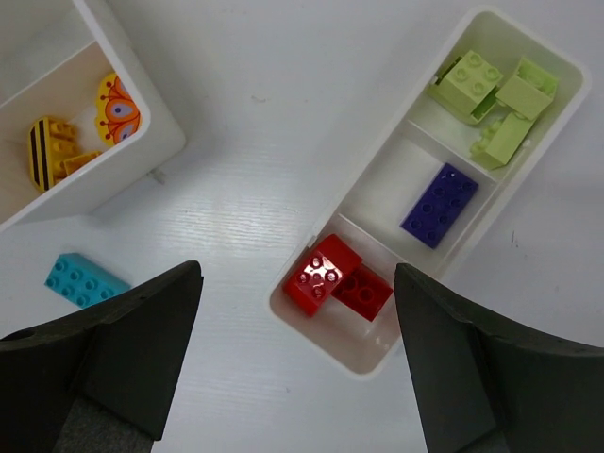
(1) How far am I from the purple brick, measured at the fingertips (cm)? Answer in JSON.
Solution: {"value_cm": 19.7}
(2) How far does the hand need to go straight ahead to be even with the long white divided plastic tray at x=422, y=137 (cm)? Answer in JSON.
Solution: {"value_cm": 15.5}
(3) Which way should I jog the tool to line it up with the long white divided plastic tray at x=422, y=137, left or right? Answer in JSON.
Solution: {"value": "right"}
